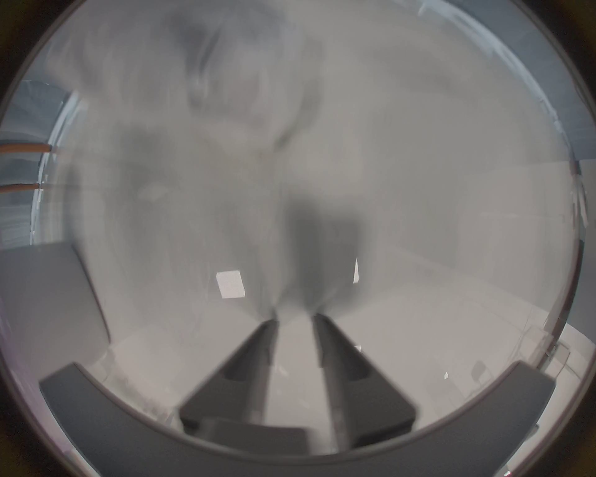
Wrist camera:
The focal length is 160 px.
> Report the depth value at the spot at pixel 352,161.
3.3 inches
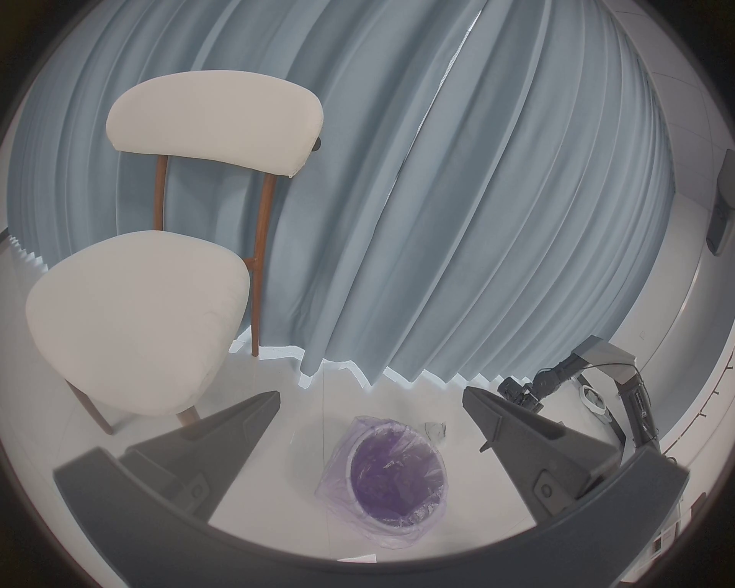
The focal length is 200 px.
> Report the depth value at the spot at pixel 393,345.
25.3 inches
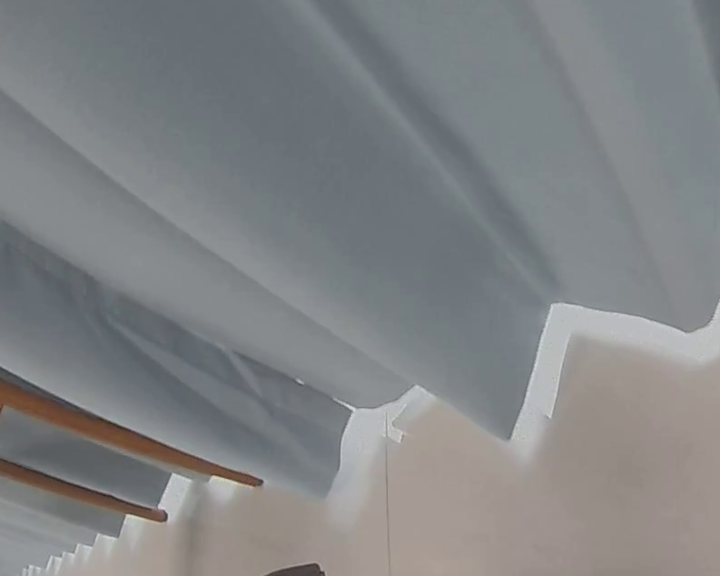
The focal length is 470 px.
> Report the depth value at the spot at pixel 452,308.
14.0 inches
